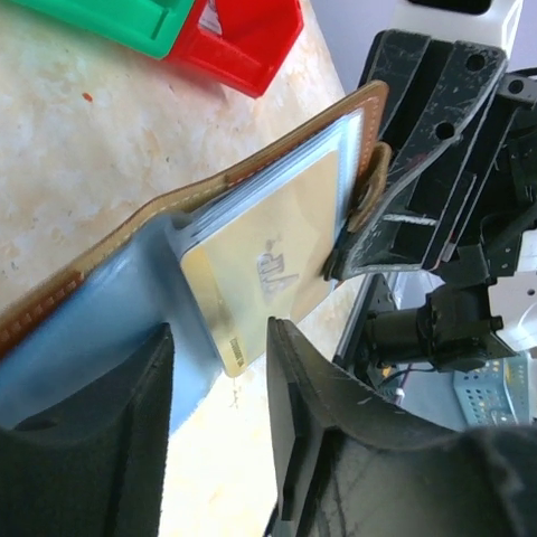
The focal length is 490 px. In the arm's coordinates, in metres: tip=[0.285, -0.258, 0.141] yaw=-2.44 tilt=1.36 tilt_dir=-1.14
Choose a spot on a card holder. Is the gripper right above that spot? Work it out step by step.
Card holder: at (18, 366)
Spot straight below the gripper: (218, 332)
Error right in the picture ≈ -0.063 m
Error up in the picture ≈ -0.019 m
Picture right, in the arm's axes = (cos(yaw), sin(yaw)) = (cos(-2.44), sin(-2.44)) = (-0.764, -0.645)
Picture up, in the arm's axes = (-sin(yaw), cos(yaw)) = (0.645, -0.764)
Move = error right × picture right + error up × picture up = -0.063 × (-0.764, -0.645) + (-0.019) × (0.645, -0.764) = (0.036, 0.055) m
Target = tip + move = (0.285, -0.258) + (0.036, 0.055) = (0.321, -0.203) m
Length of the move = √(0.036² + 0.055²) = 0.066 m
Lined up (within 0.02 m)? 0.066 ≥ 0.02, so no
